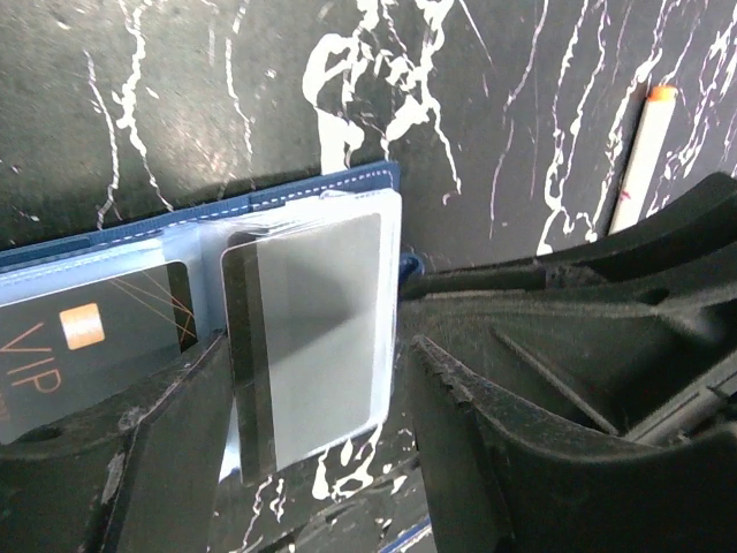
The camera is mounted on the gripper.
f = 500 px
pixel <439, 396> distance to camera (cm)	10.9
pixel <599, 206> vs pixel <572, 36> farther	pixel <599, 206>
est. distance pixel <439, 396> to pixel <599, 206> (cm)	23.3
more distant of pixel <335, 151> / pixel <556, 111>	pixel <556, 111>
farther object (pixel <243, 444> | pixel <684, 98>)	pixel <684, 98>
